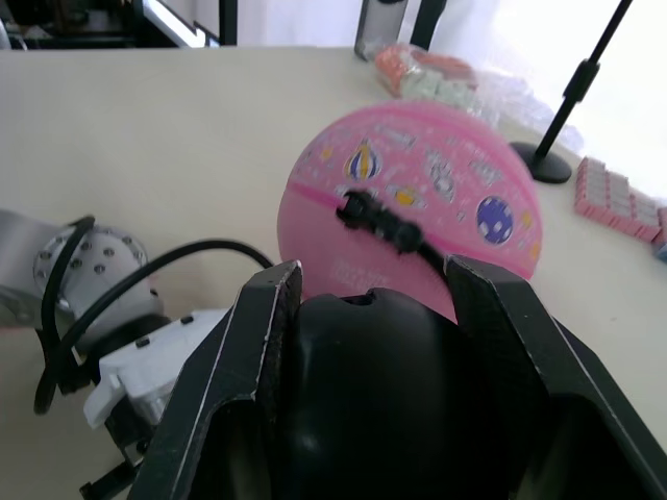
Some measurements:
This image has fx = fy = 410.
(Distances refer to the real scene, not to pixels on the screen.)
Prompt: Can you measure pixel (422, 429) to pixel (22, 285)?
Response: Roughly 0.229 meters.

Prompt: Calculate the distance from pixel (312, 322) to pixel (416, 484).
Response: Roughly 0.032 meters.

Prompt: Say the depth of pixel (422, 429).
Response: Roughly 0.063 meters.

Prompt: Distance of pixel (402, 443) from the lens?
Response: Roughly 0.061 meters.

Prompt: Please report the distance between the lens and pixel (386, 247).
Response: Roughly 0.200 meters.

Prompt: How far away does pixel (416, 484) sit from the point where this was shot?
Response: Roughly 0.059 meters.

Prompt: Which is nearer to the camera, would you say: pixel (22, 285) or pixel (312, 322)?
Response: Pixel (312, 322).

